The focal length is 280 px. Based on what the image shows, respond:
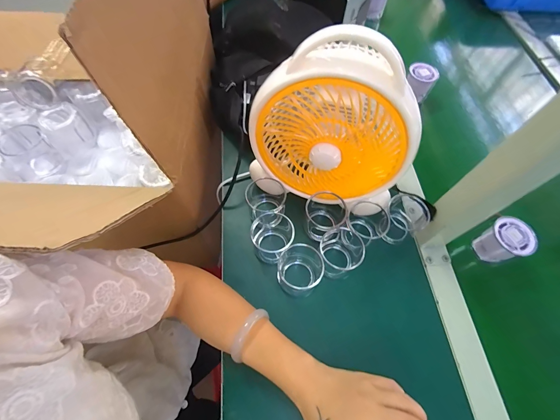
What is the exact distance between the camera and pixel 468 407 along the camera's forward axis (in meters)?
0.341

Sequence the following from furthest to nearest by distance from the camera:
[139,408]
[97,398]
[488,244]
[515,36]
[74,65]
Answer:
[515,36], [74,65], [488,244], [139,408], [97,398]

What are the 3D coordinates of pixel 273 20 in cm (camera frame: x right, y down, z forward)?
(-1.4, -39.4, 58.5)

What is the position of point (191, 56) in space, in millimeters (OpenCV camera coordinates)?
(-139, -241, 441)

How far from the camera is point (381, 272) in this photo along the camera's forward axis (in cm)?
43.1

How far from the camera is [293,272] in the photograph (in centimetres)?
41.4

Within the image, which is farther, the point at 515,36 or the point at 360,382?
the point at 515,36

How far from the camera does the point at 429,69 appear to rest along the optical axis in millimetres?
549

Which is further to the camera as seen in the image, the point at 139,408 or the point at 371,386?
the point at 139,408

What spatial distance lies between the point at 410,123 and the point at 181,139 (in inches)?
11.86

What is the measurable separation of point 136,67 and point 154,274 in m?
0.214

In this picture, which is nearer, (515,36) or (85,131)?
(85,131)

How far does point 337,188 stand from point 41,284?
0.335 m

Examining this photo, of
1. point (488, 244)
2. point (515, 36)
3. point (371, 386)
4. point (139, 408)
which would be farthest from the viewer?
point (515, 36)

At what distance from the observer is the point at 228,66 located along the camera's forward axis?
0.569 meters

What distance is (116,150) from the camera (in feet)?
1.557

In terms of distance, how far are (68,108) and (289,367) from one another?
506mm

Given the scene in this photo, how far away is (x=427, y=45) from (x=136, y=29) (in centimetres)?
177.4

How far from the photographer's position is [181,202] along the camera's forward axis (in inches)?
16.61

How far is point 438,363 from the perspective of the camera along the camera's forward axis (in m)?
0.372

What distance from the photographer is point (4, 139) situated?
1.377ft

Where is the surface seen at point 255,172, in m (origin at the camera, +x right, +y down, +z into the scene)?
(-0.039, -0.060, 0.446)
